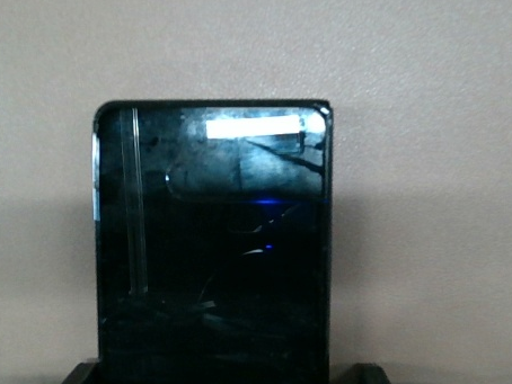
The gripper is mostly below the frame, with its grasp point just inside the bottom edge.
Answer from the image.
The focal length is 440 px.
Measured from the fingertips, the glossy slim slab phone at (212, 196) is 3.0 inches away.
